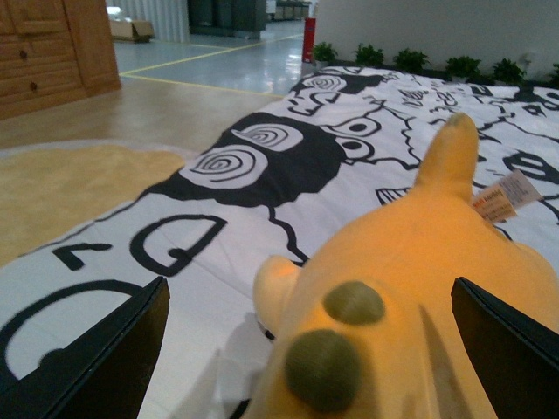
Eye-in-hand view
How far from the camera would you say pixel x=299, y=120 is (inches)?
26.9 inches
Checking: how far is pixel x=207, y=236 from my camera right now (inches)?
13.1 inches
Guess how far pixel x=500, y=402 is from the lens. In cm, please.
8.3 centimeters
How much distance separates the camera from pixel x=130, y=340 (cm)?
7.9 centimeters
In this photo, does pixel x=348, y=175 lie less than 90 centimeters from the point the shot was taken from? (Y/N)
Y
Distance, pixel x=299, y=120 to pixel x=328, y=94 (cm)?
21.9 centimeters
